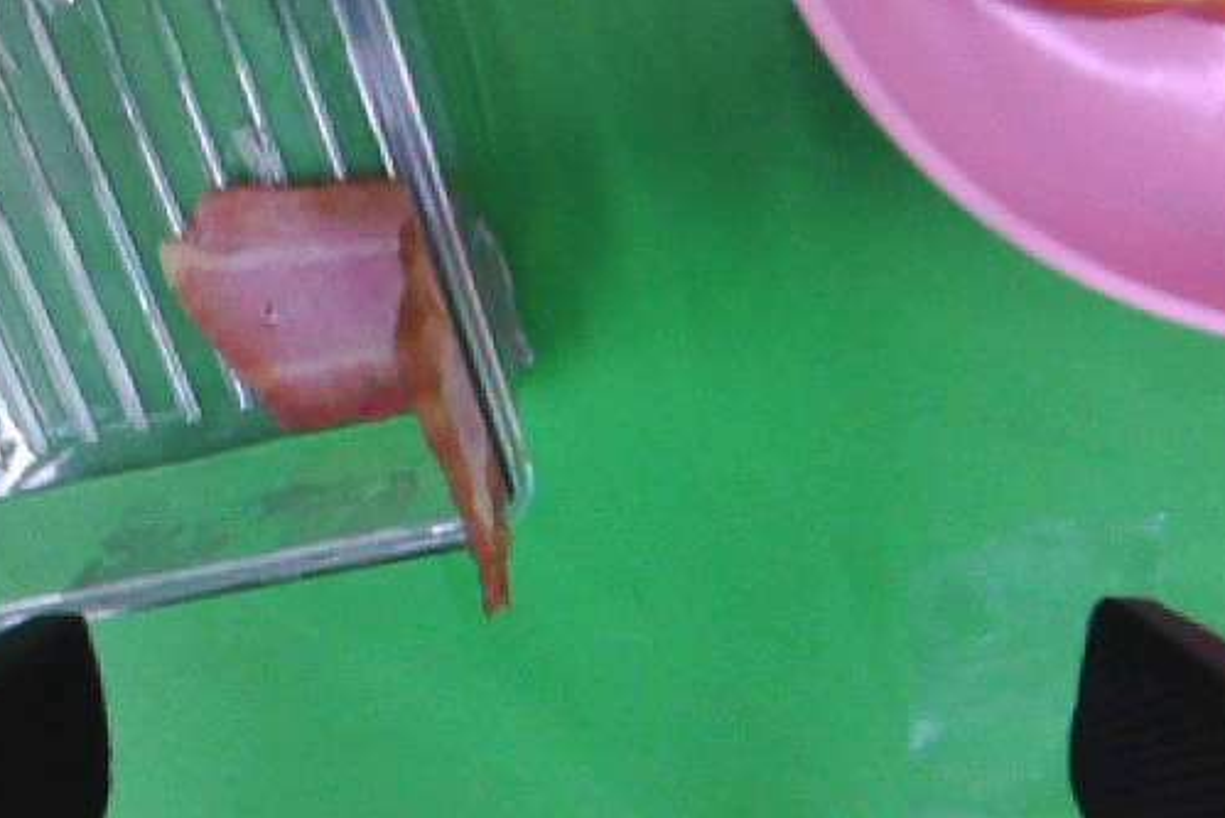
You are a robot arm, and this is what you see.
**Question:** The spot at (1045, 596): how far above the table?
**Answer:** 0.000 metres

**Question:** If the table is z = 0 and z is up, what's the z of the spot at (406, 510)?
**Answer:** 0.040 metres

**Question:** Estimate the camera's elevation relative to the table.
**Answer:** 0.217 metres

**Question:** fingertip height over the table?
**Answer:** 0.115 metres

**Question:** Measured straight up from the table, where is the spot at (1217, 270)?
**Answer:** 0.026 metres

